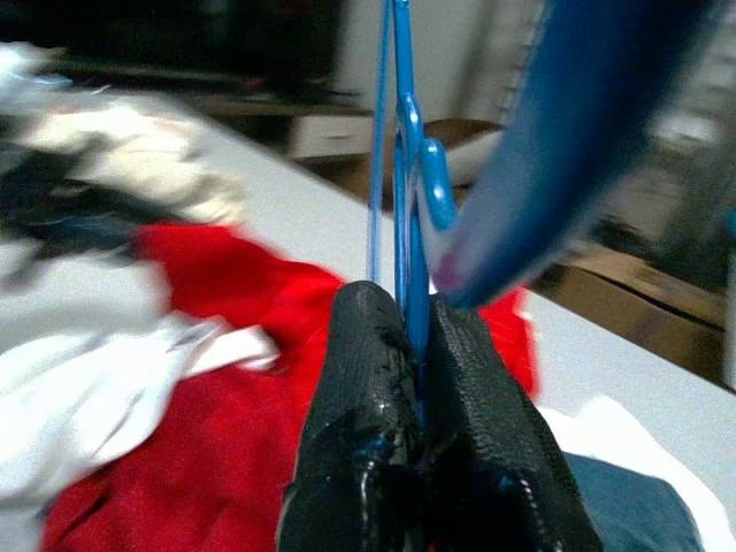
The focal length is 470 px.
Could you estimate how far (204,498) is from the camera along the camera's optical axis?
21.8 cm

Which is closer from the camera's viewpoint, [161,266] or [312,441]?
[312,441]

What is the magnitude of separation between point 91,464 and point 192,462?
5.9 cm

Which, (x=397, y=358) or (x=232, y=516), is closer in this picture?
(x=397, y=358)

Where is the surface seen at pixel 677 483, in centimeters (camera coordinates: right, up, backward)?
(24.7, -16.6, -36.6)

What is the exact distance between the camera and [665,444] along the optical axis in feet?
1.419

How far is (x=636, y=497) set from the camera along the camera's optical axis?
31.1 centimetres

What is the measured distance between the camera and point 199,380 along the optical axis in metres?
0.270

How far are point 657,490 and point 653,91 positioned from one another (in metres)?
0.369

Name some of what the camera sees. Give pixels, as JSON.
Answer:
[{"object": "hanger", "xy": [399, 173]}]

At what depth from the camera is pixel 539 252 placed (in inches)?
2.08

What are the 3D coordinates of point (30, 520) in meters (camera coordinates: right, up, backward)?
(-0.184, -0.137, -0.261)

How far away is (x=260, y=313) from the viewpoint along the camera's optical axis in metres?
0.308

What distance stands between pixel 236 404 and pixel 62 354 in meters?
0.159

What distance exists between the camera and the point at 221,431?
232 millimetres

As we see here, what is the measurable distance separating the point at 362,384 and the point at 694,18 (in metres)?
0.050

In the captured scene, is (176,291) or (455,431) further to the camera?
(176,291)

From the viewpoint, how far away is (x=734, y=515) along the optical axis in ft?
1.237
